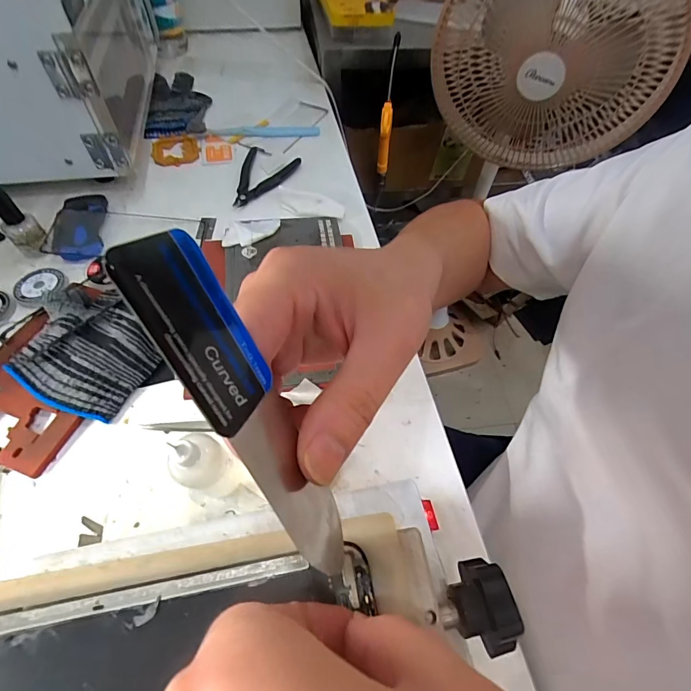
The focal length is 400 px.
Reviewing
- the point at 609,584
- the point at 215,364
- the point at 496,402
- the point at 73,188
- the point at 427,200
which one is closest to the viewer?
the point at 215,364

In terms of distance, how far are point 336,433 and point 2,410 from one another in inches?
13.13

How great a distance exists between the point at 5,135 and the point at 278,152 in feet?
0.97

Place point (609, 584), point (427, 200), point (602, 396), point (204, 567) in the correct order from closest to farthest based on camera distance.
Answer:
point (204, 567) < point (609, 584) < point (602, 396) < point (427, 200)

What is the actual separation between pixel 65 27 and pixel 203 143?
204mm

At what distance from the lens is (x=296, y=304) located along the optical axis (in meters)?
0.14

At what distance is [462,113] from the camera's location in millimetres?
661

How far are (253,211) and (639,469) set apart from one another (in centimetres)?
43.9

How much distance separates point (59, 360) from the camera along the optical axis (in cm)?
33.7

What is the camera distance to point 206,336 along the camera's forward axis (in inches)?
4.33

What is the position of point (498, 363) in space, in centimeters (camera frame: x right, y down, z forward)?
(47.3, 5.5, 122.2)

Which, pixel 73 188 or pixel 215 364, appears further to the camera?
pixel 73 188

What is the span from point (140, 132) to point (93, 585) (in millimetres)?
581

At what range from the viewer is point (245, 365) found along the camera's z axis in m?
0.12

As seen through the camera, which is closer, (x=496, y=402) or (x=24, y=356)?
(x=24, y=356)

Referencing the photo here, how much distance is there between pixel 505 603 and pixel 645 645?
0.09 m

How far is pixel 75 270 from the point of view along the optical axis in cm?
42.2

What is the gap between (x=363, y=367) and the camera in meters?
0.14

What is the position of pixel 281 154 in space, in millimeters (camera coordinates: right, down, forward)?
(-87, -258, 535)

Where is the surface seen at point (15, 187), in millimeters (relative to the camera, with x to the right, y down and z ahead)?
(-385, -184, 462)

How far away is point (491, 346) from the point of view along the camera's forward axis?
1.24 metres

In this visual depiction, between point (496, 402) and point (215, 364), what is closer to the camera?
point (215, 364)

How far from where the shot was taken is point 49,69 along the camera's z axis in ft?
1.23
